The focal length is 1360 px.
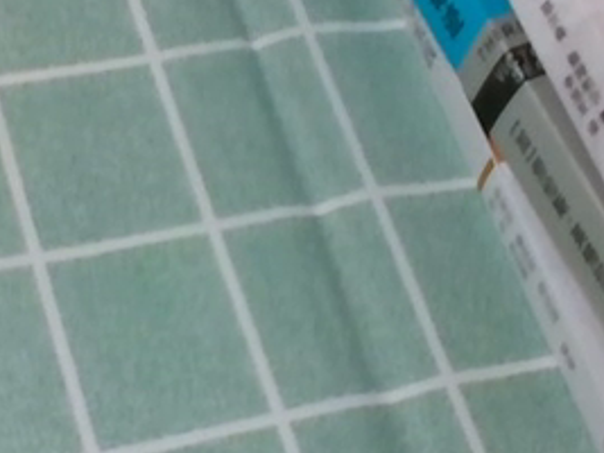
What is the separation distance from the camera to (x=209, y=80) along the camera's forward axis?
27.4cm

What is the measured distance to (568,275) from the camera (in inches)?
10.03

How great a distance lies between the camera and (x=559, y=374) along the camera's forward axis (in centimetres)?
26.3

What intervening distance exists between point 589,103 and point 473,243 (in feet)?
0.182

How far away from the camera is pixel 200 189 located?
10.35 inches

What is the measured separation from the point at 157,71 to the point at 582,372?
100mm

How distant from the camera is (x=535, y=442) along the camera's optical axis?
25.5 cm

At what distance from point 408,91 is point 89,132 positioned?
0.067 metres

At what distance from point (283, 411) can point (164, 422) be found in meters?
0.022

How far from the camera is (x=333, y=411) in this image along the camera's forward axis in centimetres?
24.8

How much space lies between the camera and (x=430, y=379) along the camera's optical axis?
256 millimetres

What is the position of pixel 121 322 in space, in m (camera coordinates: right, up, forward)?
(-0.033, -0.017, 0.246)

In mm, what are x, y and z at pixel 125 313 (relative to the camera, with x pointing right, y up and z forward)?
(-32, -16, 247)

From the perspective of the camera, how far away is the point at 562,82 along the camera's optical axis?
227mm

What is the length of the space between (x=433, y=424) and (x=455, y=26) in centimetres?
7.6

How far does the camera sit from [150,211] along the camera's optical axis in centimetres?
25.8

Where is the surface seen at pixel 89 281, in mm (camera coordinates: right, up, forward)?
(-39, -10, 248)

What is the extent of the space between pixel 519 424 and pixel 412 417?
20 mm
